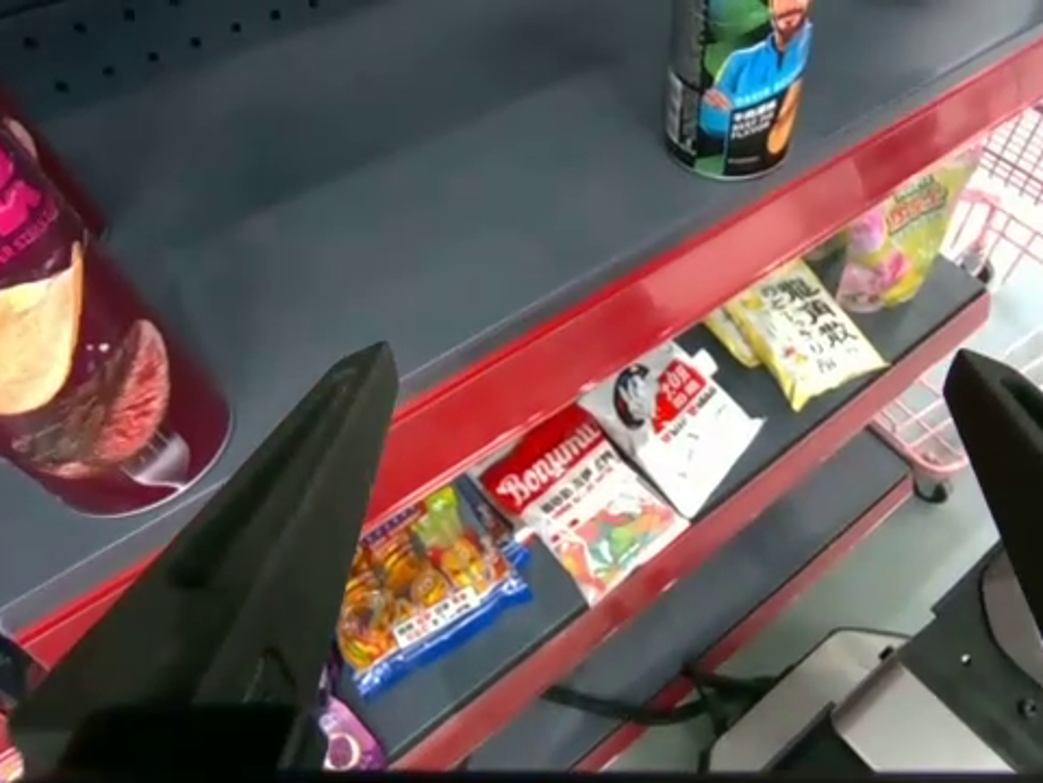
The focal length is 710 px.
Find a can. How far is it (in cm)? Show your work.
Position in the image: (742, 40)
Edge pixels: (669, 83), (799, 92)
Size in the image = sqrt((799 - 669)^2 + (92 - 83)^2) = 130 px
Actual size: about 6.1 cm
Depth = focal length * actual size / size in the image = 710 * 6.1 / 130 = 33.3 cm
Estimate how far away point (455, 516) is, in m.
0.670
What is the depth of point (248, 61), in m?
0.431
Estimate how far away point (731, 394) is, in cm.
79.4
